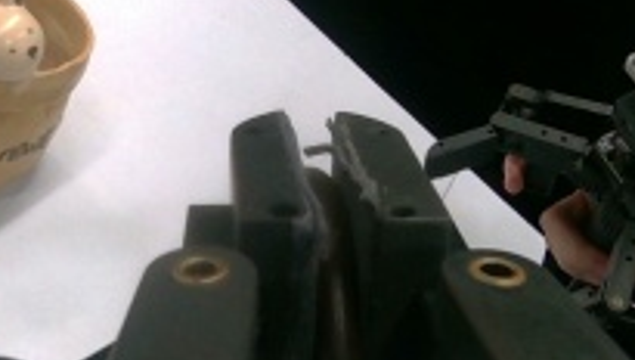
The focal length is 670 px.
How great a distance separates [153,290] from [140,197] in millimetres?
295

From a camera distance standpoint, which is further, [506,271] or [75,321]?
[75,321]

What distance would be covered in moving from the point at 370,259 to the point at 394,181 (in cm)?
1.4

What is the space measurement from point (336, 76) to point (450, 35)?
651 mm

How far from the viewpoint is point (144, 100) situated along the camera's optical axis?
413mm

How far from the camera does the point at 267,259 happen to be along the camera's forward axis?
0.290 ft

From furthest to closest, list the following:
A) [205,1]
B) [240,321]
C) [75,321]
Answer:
[205,1]
[75,321]
[240,321]

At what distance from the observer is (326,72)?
57.5 centimetres

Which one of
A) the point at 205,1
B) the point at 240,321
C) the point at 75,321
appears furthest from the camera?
the point at 205,1

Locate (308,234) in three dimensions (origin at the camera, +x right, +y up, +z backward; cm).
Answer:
(-0.1, -0.7, -8.9)

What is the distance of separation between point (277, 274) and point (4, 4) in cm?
19.7

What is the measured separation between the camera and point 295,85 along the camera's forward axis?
0.532 metres

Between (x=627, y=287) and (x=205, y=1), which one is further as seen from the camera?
(x=205, y=1)

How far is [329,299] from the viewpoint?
92mm

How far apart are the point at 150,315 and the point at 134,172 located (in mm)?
312

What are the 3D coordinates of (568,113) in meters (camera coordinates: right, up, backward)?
(0.131, 0.034, -0.367)

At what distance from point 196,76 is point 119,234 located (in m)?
0.160

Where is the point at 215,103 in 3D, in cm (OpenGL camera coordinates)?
(-7.0, 5.0, -45.5)

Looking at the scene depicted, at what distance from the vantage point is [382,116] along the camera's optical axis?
58.6 centimetres

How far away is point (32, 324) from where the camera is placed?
0.276 meters

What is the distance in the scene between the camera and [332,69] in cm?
58.5

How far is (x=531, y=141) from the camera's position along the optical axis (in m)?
0.359
